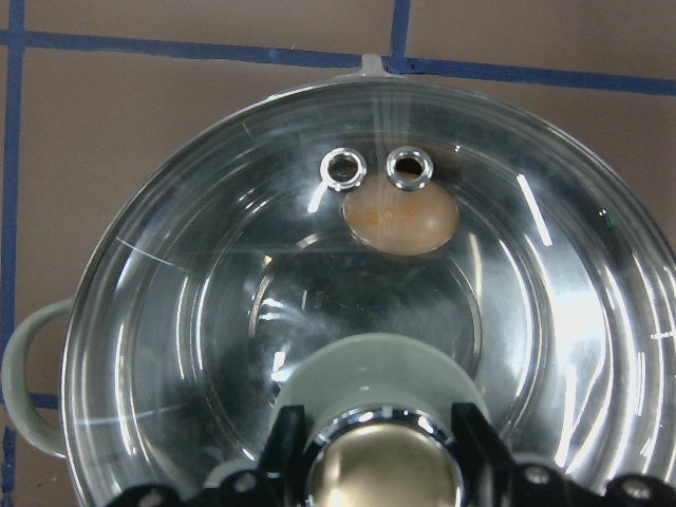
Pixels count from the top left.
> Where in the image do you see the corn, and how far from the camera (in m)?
not in frame
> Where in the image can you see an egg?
(399, 218)
